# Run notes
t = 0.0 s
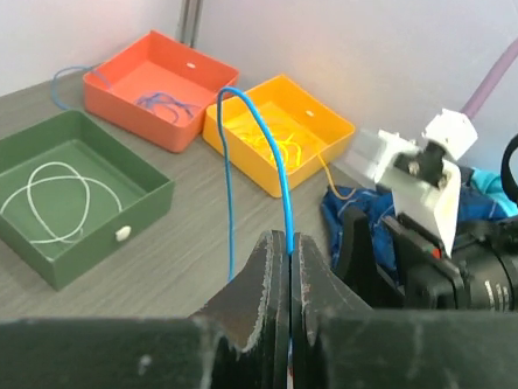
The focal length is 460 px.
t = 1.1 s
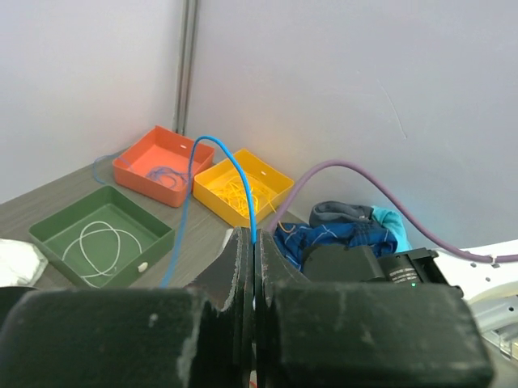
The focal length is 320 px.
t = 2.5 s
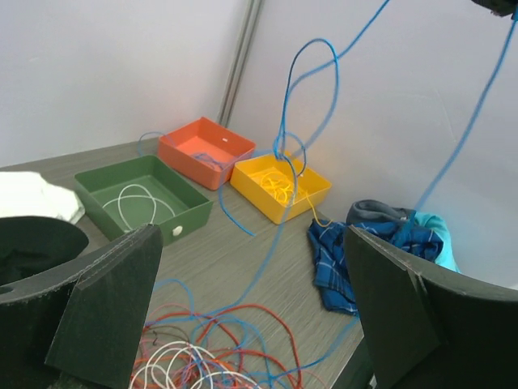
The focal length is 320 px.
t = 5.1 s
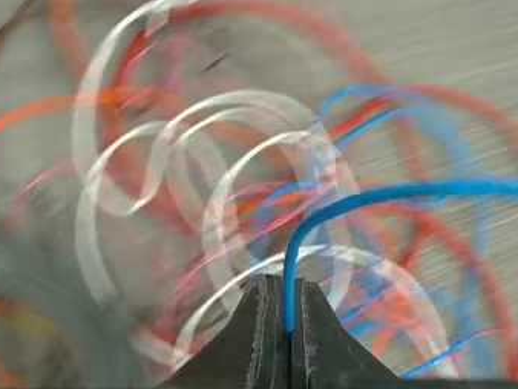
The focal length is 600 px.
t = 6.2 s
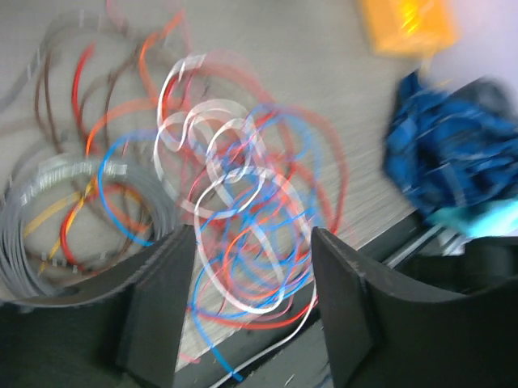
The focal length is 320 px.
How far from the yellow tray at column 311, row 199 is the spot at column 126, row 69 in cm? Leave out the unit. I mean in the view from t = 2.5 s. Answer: 52.0
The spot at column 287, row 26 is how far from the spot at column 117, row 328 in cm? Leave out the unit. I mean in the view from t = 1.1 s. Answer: 75.6
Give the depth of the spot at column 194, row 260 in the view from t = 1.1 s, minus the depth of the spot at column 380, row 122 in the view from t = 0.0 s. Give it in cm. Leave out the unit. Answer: -10.4
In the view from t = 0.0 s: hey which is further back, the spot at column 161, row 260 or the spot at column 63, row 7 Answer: spot at column 63, row 7
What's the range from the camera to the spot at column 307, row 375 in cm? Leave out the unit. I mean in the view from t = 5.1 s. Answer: 8.4
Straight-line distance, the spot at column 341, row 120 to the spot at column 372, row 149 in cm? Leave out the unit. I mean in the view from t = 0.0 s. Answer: 58.0
